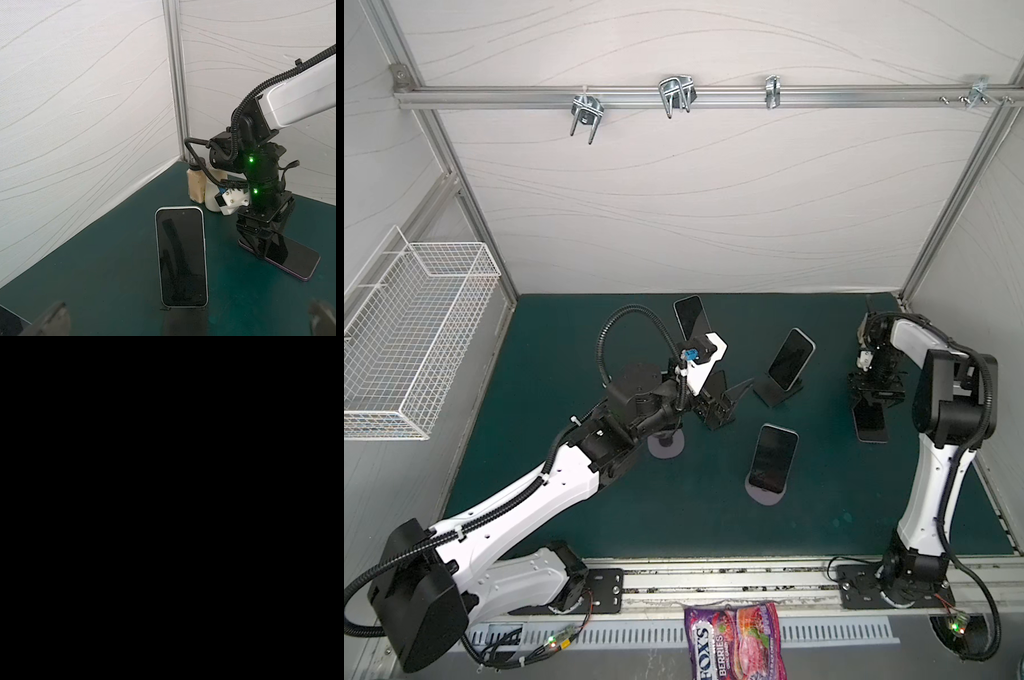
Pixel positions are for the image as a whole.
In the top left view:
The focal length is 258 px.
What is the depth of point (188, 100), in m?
0.826
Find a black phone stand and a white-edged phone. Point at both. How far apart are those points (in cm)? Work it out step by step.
Black phone stand: pixel (184, 332), depth ≈ 40.1 cm
White-edged phone: pixel (180, 259), depth ≈ 38.6 cm
Offset in the image plane ≈ 11.1 cm
Depth offset = 40.1 − 38.6 = 1.5 cm
Straight-line distance = √(offset in the image plane² + depth offset²) = √(11.1² + 1.5²) = 11.2 cm
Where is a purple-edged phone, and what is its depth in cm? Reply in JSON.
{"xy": [291, 259], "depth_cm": 49.0}
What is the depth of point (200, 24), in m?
0.693
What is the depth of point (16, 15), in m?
0.443
